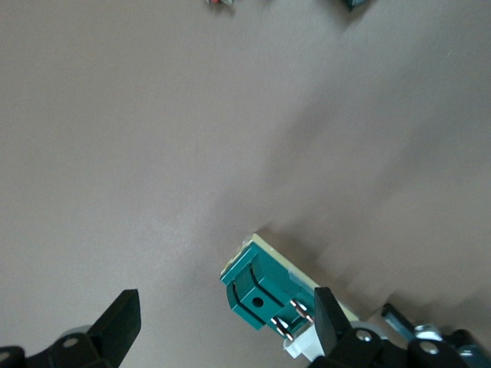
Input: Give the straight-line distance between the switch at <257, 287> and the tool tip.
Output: 0.06 metres
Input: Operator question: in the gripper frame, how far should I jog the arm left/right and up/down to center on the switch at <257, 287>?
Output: right by 0.02 metres; down by 0.02 metres
